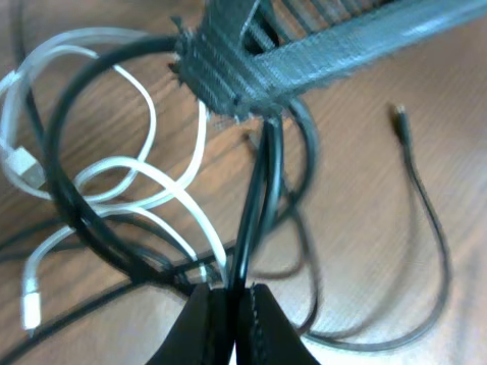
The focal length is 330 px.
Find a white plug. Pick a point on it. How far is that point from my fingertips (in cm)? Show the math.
Where the fingertips would meet: pixel (230, 301), depth ≈ 9.5 cm
White plug: pixel (21, 162), depth ≈ 20.8 cm
Ahead = object depth − fingertip depth = 20.8 − 9.5 = 11.3 cm
Right of the fingertips ≈ -13.3 cm
Down from the fingertips ≈ -4.7 cm
Straight-line distance = √(ahead² + right² + down²) = √(11.3² + (-13.3)² + (-4.7)²) = 18.1 cm
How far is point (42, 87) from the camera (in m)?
0.221
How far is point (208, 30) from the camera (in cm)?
7.4
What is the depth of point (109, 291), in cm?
20.2
